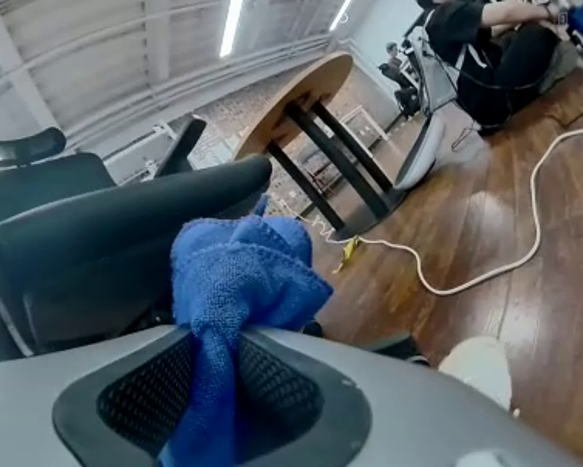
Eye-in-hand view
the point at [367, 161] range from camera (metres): 1.50
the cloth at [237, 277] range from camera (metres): 0.11
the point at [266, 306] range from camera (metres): 0.12
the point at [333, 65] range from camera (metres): 1.01
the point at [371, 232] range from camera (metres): 1.16
